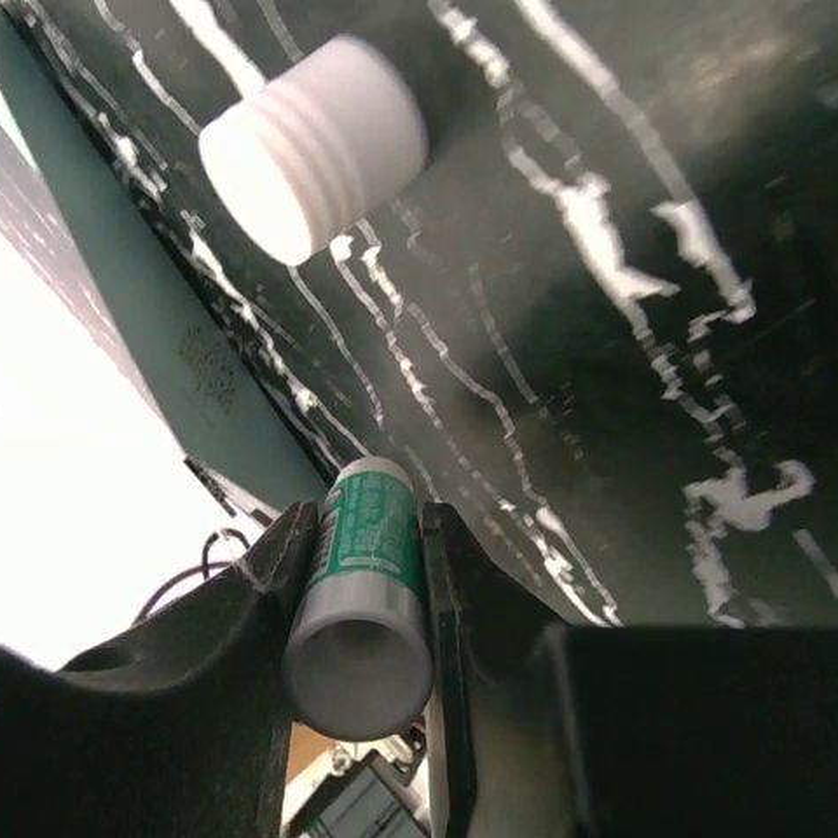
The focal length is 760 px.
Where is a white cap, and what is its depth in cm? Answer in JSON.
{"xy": [313, 149], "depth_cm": 8.6}
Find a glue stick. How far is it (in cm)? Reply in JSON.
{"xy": [360, 671], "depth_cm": 10.6}
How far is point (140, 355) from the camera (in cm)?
21.6
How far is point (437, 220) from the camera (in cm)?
10.5
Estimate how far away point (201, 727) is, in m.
0.070
